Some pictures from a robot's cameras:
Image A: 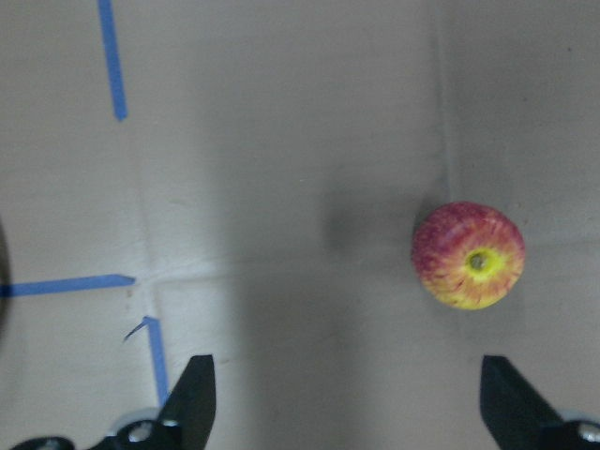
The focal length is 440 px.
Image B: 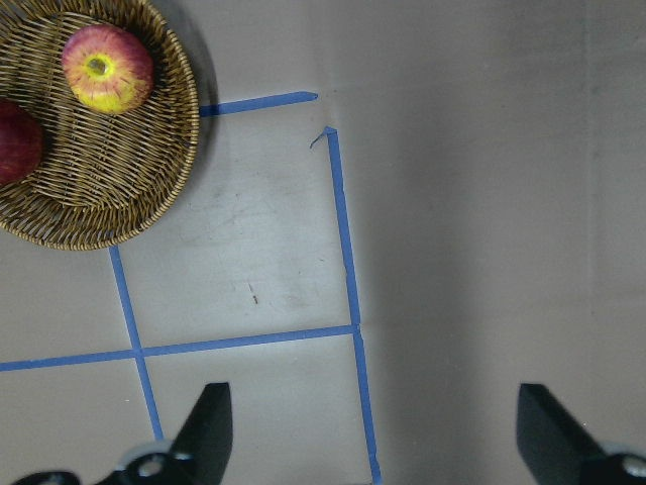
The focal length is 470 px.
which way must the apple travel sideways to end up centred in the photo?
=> Right
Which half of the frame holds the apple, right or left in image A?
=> Right
